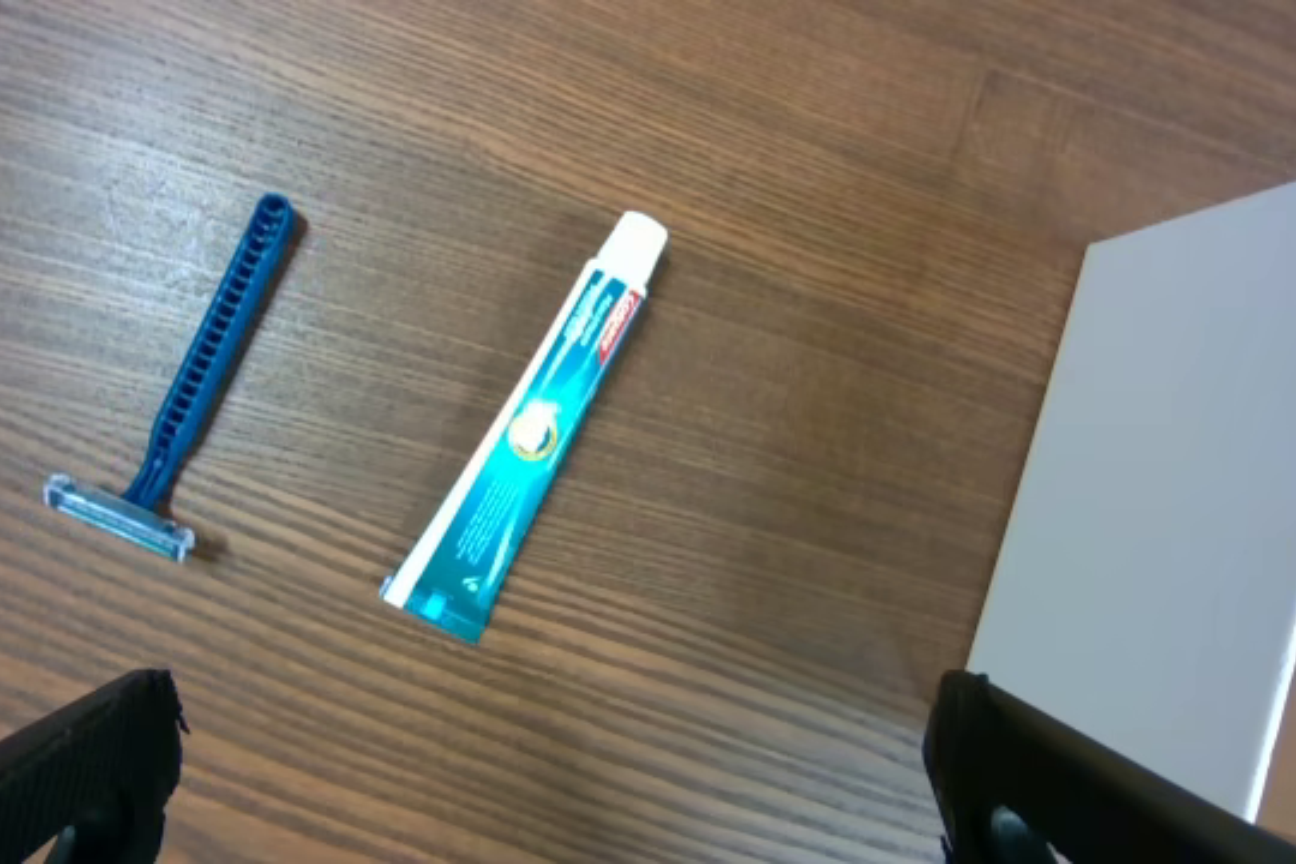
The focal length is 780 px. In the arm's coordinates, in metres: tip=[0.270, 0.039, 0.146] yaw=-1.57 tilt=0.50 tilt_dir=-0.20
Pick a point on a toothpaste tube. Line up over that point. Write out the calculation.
Toothpaste tube: at (447, 579)
Where the gripper would land: (501, 556)
Error right in the image ≈ -0.016 m
Error up in the image ≈ -0.007 m
Image right, in the arm's axes = (cos(yaw), sin(yaw)) = (cos(-1.57), sin(-1.57)) = (0.001, -1.000)
Image up, in the arm's axes = (-sin(yaw), cos(yaw)) = (1.000, 0.001)
Move = error right * image right + error up * image up = -0.016 * (0.001, -1.000) + (-0.007) * (1.000, 0.001) = (-0.007, 0.016) m
New position = tip + move = (0.270, 0.039) + (-0.007, 0.016) = (0.263, 0.055) m
Distance to move = sqrt((-0.007)^2 + 0.016^2) = 0.017 m
Lined up before the move (within 0.02 m)? 0.017 < 0.02, so yes
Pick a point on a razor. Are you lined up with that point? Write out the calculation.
Razor: at (121, 514)
Where the gripper would land: (501, 556)
Error right in the image ≈ -0.110 m
Error up in the image ≈ 0.013 m
Image right, in the arm's axes = (cos(yaw), sin(yaw)) = (cos(-1.57), sin(-1.57)) = (0.001, -1.000)
Image up, in the arm's axes = (-sin(yaw), cos(yaw)) = (1.000, 0.001)
Move = error right * image right + error up * image up = -0.110 * (0.001, -1.000) + 0.013 * (1.000, 0.001) = (0.013, 0.110) m
New position = tip + move = (0.270, 0.039) + (0.013, 0.110) = (0.283, 0.149) m
Distance to move = sqrt(0.013^2 + 0.110^2) = 0.111 m
Lined up (within 0.02 m)? 0.111 >= 0.02, so no
